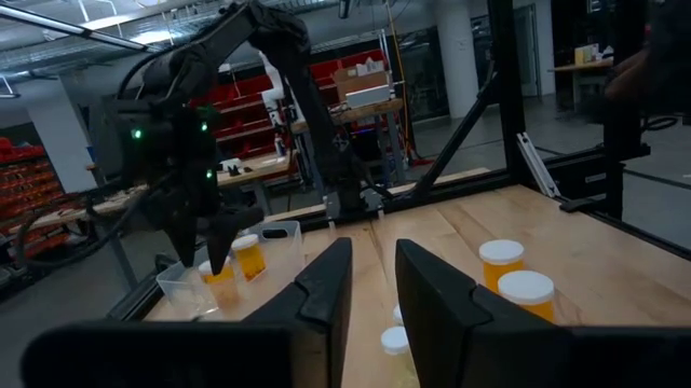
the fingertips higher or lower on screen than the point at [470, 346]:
higher
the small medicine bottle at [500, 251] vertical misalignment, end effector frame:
down: 5.0 inches
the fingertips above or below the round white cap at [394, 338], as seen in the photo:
above
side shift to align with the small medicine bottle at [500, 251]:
right: 6.0 inches
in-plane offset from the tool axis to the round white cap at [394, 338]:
right: 1.1 inches, down: 6.0 inches
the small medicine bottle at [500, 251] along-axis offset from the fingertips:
9.3 inches
